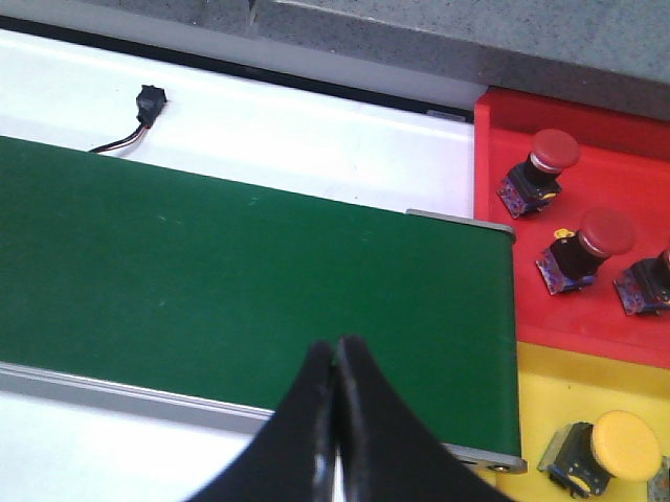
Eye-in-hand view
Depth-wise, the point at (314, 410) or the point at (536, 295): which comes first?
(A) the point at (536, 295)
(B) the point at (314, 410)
(B)
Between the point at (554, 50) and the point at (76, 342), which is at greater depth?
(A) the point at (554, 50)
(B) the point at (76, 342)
(A)
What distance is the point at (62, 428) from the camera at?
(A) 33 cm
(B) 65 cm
(A)
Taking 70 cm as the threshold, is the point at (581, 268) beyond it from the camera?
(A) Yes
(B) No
(B)
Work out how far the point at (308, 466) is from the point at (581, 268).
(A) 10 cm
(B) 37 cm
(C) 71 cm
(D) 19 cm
(B)
